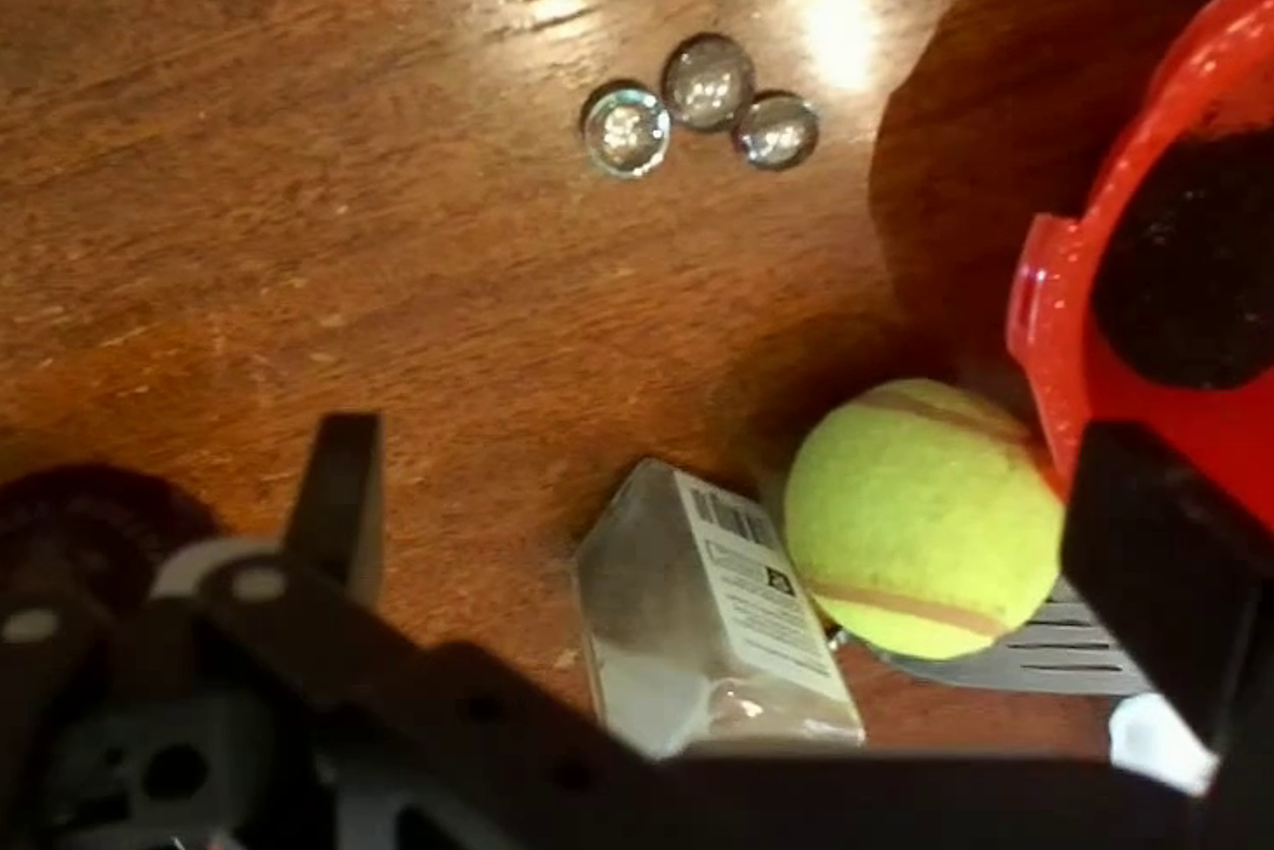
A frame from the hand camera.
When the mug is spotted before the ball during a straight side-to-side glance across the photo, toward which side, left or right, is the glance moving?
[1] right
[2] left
1
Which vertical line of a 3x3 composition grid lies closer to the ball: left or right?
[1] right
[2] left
1
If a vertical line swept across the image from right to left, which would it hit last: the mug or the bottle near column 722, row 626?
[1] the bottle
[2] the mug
2
